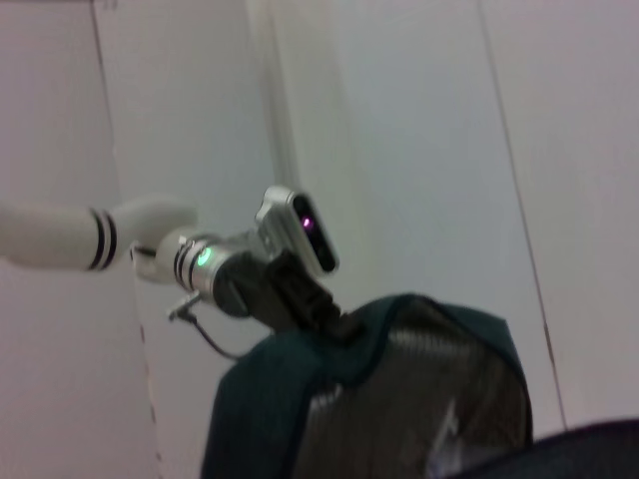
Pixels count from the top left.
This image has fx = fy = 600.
> Along the viewing direction, how far away is pixel (237,227)?
Approximately 4.8 ft.
> Based on this photo, what's the distance between pixel (144,43) and pixel (355,295)?
My estimate is 2.7 ft.
> I'd like to know the distance between pixel (407,364) and pixel (465,108).
Straight line: 1.6 ft.
> Give me the range from the camera to pixel (134,69).
That's 4.7 ft.
> If I'm looking through this camera, how far away is pixel (407,364)?
1.2 ft, roughly.
